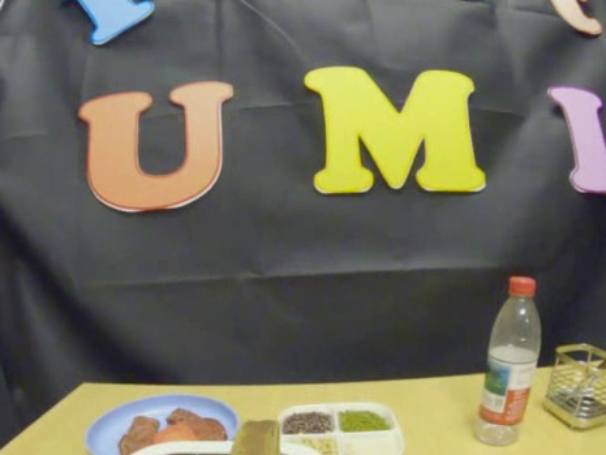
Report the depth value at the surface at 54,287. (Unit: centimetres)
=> 74.9
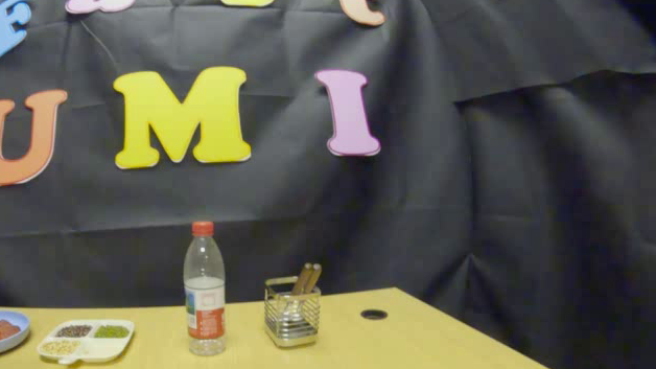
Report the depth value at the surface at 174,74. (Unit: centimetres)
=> 84.7
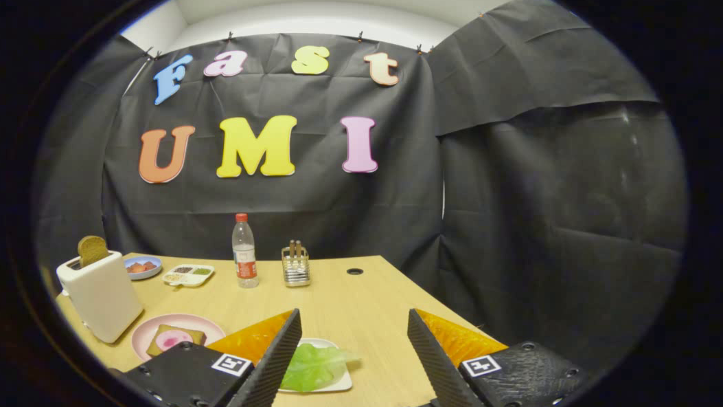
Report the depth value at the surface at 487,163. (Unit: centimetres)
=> 76.4
